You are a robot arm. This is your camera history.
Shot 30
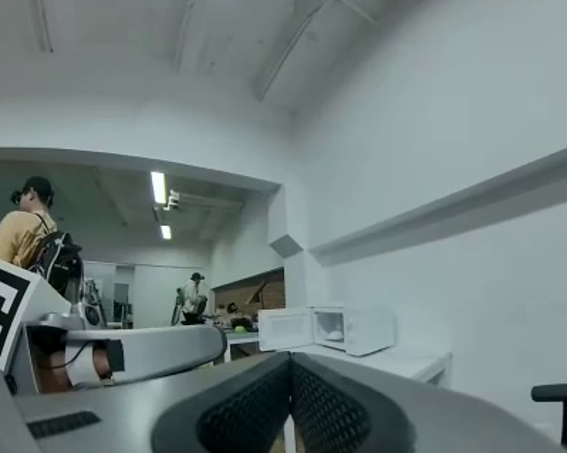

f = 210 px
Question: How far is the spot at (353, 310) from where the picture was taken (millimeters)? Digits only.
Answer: 1007

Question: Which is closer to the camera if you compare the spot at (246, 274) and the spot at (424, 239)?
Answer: spot at (424, 239)

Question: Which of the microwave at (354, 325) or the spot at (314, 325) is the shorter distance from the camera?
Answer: microwave at (354, 325)

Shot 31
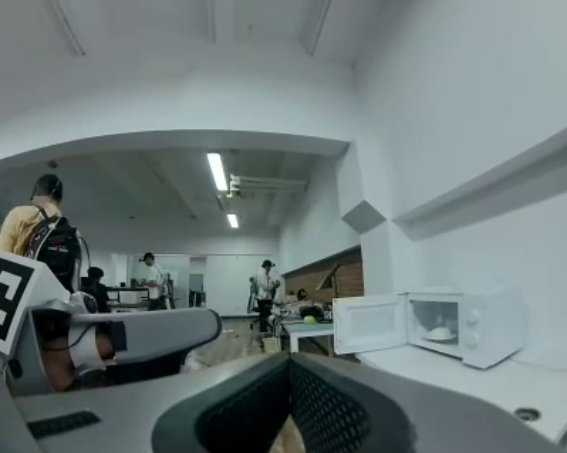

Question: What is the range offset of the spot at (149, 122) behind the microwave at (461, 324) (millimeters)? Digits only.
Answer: 846

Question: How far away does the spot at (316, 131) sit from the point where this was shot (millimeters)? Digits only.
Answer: 1582

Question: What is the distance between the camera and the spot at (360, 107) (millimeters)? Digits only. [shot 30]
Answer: 1458

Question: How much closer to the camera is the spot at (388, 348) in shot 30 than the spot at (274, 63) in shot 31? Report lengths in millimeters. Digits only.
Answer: 731

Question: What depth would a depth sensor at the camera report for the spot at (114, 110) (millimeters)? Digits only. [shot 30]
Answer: 1537

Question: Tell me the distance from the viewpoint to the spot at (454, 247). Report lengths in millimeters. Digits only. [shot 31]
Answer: 980

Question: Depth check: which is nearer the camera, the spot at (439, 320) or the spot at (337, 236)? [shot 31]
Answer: spot at (439, 320)

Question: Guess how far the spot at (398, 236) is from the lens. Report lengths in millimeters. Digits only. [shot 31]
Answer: 1320

